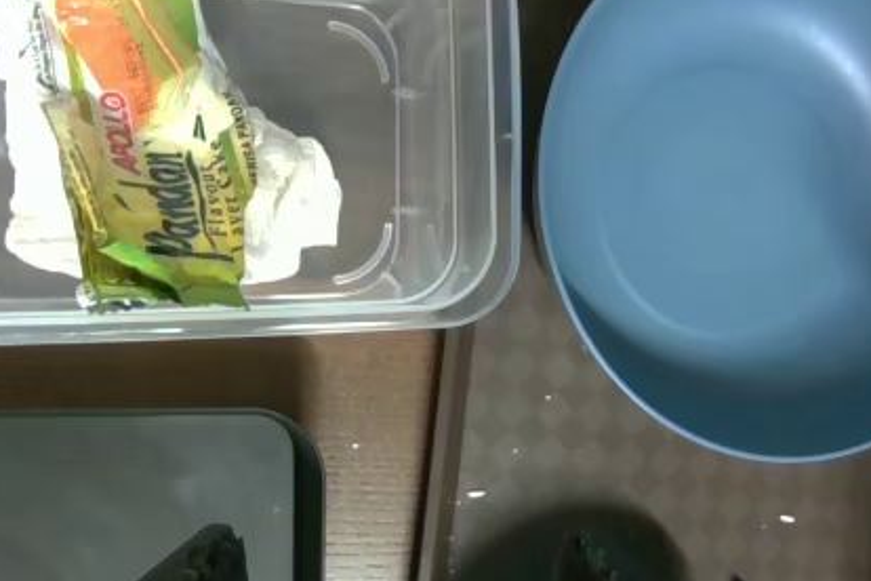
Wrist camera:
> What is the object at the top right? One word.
Bowl
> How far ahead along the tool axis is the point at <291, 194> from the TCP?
0.158 m.
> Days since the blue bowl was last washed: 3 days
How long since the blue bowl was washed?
3 days
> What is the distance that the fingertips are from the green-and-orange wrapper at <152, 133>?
0.162 m.
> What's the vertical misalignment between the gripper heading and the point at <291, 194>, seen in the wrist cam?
Up: 0.008 m.
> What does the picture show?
A top-down view of a clear plastic container with a snack wrapper and crumpled white material in it, beside a blue bowl and a dark grey object on brown surfaces.
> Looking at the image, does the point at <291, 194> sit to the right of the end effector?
No.
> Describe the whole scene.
A clear plastic container at the top left holds a green, yellow and orange cake wrapper and some crumpled white material. A blue bowl sits at the right on a brown checkered surface with a few white specks. A dark grey, round-cornered object lies at the lower left on a wood-grain surface, and dark gripper tips show at the bottom edge.
